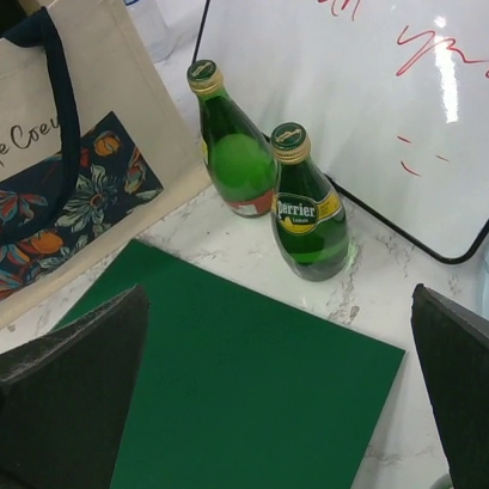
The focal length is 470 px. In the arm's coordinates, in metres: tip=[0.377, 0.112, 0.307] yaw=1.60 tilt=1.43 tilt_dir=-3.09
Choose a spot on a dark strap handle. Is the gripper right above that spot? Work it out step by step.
Dark strap handle: at (36, 31)
Where the gripper would land: (332, 435)
Offset right in the image ≈ -0.177 m
Offset up in the image ≈ 0.230 m
Image right, in the arm's axes = (cos(yaw), sin(yaw)) = (cos(1.60), sin(1.60)) = (-0.029, 1.000)
Image up, in the arm's axes = (-sin(yaw), cos(yaw)) = (-1.000, -0.029)
Move = offset right × image right + offset up × image up = -0.177 × (-0.029, 1.000) + 0.230 × (-1.000, -0.029) = (-0.225, -0.184) m
Goal = tip + move = (0.377, 0.112) + (-0.225, -0.184) = (0.152, -0.072) m
Length of the move = √((-0.225)² + (-0.184)²) = 0.291 m
Lined up (within 0.02 m)? 0.291 ≥ 0.02, so no
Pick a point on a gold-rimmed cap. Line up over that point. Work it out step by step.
Gold-rimmed cap: at (291, 141)
Where the gripper would land: (332, 435)
Offset right in the image ≈ -0.008 m
Offset up in the image ≈ 0.163 m
Image right, in the arm's axes = (cos(yaw), sin(yaw)) = (cos(1.60), sin(1.60)) = (-0.029, 1.000)
Image up, in the arm's axes = (-sin(yaw), cos(yaw)) = (-1.000, -0.029)
Move = offset right × image right + offset up × image up = -0.008 × (-0.029, 1.000) + 0.163 × (-1.000, -0.029) = (-0.163, -0.013) m
Goal = tip + move = (0.377, 0.112) + (-0.163, -0.013) = (0.214, 0.099) m
Length of the move = √((-0.163)² + (-0.013)²) = 0.164 m
Already lined up (within 0.02 m)? 0.164 ≥ 0.02, so no
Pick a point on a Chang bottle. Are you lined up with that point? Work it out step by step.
Chang bottle: at (240, 162)
Where the gripper would land: (332, 435)
Offset right in the image ≈ -0.068 m
Offset up in the image ≈ 0.233 m
Image right, in the arm's axes = (cos(yaw), sin(yaw)) = (cos(1.60), sin(1.60)) = (-0.029, 1.000)
Image up, in the arm's axes = (-sin(yaw), cos(yaw)) = (-1.000, -0.029)
Move = offset right × image right + offset up × image up = -0.068 × (-0.029, 1.000) + 0.233 × (-1.000, -0.029) = (-0.231, -0.075) m
Goal = tip + move = (0.377, 0.112) + (-0.231, -0.075) = (0.146, 0.037) m
Length of the move = √((-0.231)² + (-0.075)²) = 0.243 m
Lined up (within 0.02 m)? 0.243 ≥ 0.02, so no
